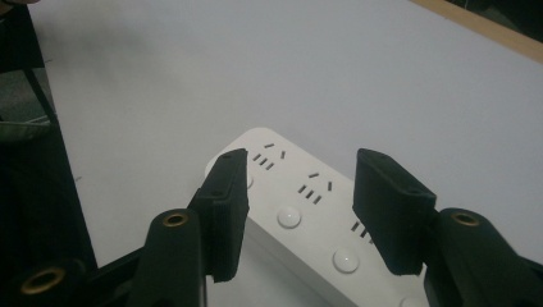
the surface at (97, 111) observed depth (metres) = 0.273
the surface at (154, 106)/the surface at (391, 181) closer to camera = surface at (391, 181)
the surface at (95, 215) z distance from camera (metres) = 0.207
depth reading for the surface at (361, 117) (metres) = 0.277
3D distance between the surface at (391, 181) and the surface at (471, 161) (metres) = 0.219
